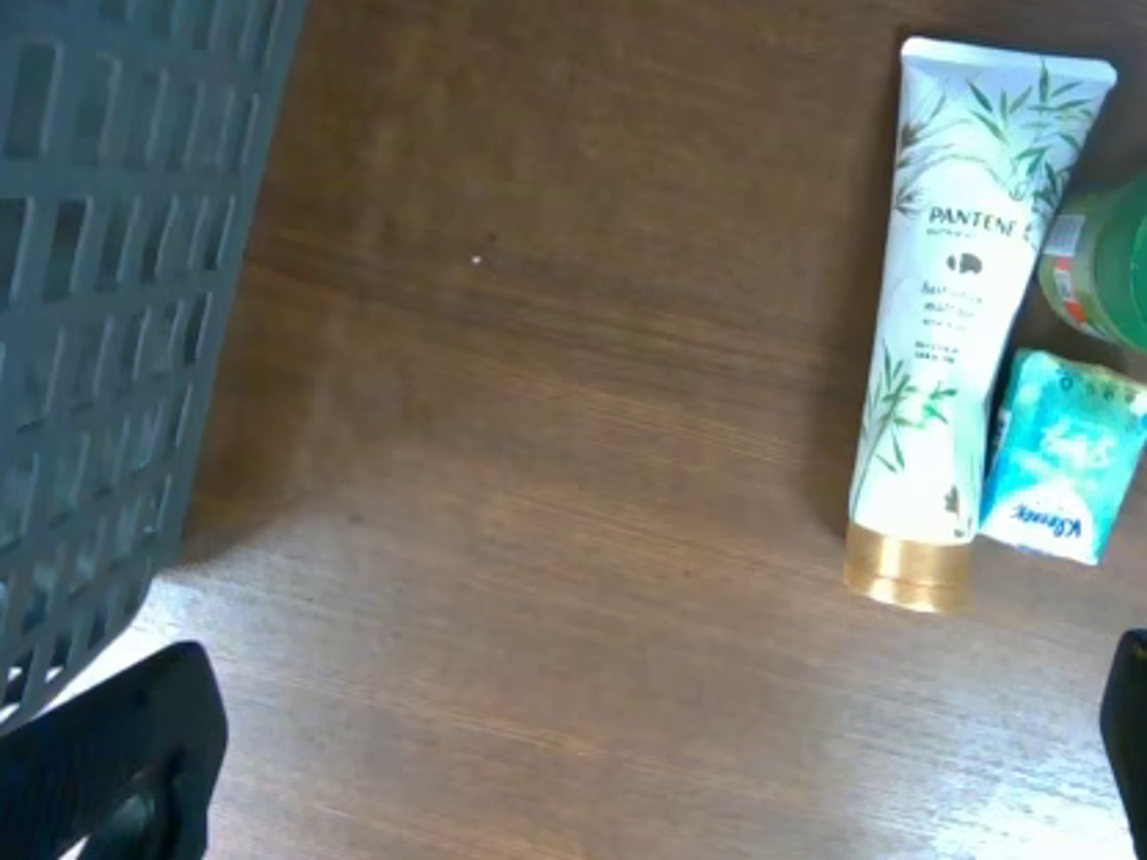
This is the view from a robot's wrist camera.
Operator: Compared with panning right, does panning the camera left carry less or more chance of the tube blocking the middle of the view?
Robot: less
Operator: Going from the top of the image toward the bottom, which do you get to later: the tube or the pale green pouch?
Robot: the pale green pouch
